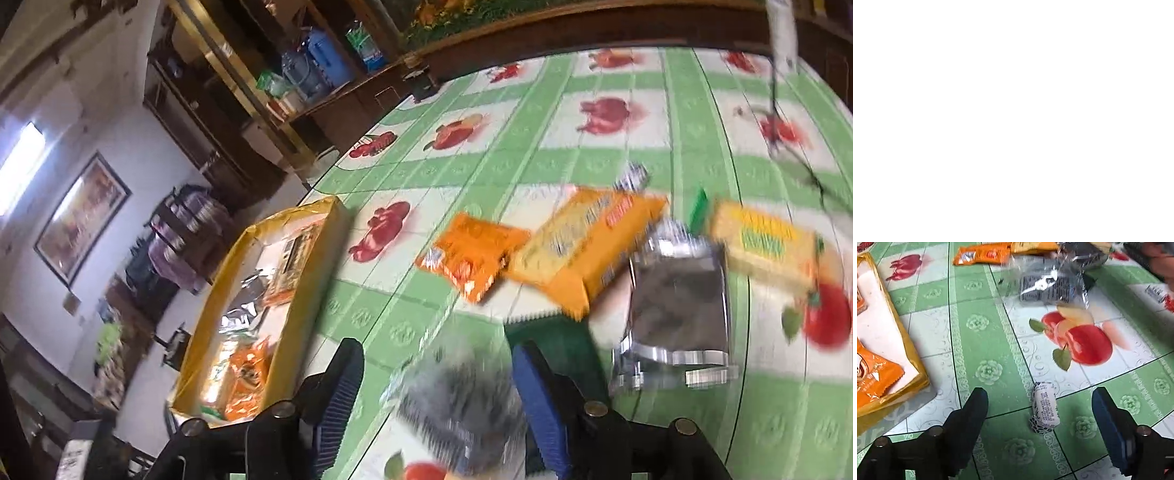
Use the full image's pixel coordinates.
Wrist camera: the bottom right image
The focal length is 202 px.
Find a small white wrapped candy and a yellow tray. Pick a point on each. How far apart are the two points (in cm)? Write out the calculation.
Small white wrapped candy: pixel (1045, 411), depth ≈ 12.6 cm
Yellow tray: pixel (896, 317), depth ≈ 14.4 cm
Gap in the image plane ≈ 14.5 cm
Depth gap = 14.4 − 12.6 = 1.8 cm
Distance = √(gap in the image plane² + depth gap²) = √(14.5² + 1.8²) = 14.6 cm
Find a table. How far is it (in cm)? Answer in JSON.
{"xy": [991, 333], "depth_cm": 19.1}
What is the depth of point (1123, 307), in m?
0.254
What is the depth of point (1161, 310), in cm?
26.7
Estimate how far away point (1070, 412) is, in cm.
14.8
